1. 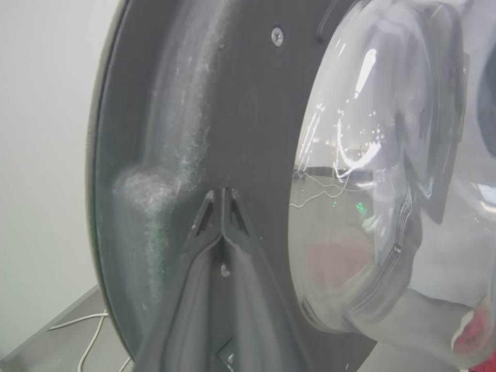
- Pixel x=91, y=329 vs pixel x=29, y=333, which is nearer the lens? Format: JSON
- {"value": "pixel x=29, y=333"}
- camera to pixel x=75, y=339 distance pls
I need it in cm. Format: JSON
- {"value_cm": 76.6}
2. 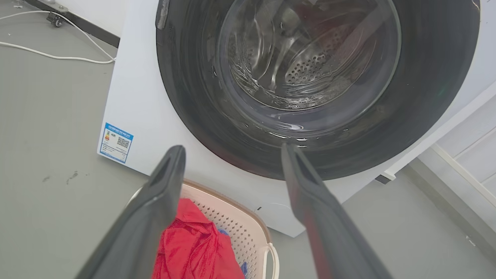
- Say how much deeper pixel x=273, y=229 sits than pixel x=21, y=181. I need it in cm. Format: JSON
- {"value_cm": 21.9}
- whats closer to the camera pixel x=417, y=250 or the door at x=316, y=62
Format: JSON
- {"value": "door at x=316, y=62"}
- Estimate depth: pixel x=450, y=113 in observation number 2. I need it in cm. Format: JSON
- {"value_cm": 44.1}
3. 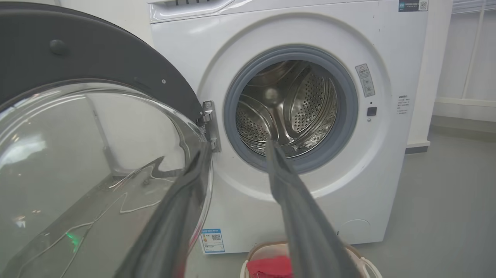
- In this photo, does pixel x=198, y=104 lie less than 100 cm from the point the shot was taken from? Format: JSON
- {"value": true}
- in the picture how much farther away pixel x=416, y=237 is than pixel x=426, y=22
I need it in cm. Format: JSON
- {"value_cm": 25.4}
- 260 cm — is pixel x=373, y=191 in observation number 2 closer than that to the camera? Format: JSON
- {"value": true}
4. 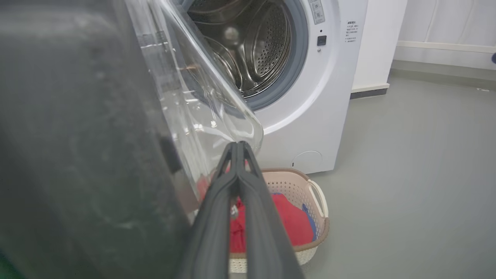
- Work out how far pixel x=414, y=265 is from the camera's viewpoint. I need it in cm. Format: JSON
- {"value_cm": 44.6}
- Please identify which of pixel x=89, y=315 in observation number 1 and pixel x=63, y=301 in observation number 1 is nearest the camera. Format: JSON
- {"value": "pixel x=63, y=301 in observation number 1"}
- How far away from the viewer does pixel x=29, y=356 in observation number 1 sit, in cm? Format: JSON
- {"value_cm": 72.5}
